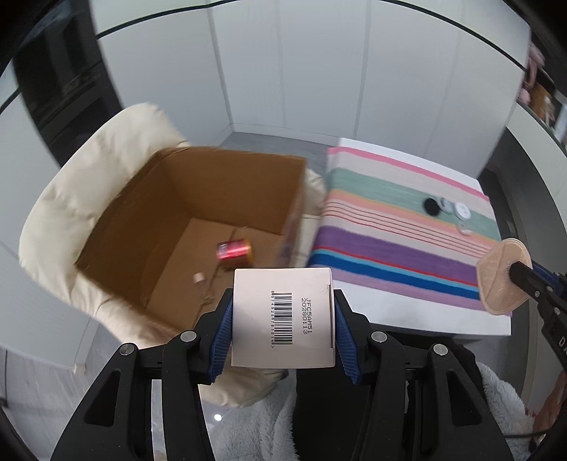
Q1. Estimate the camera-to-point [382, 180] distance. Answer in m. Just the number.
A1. 0.516

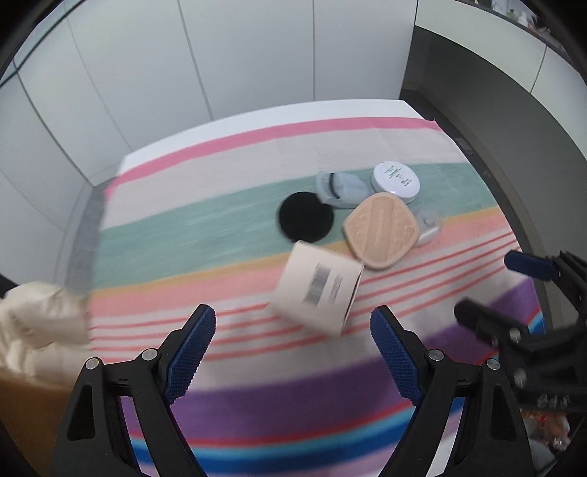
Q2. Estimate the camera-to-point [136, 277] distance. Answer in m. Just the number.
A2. 0.196

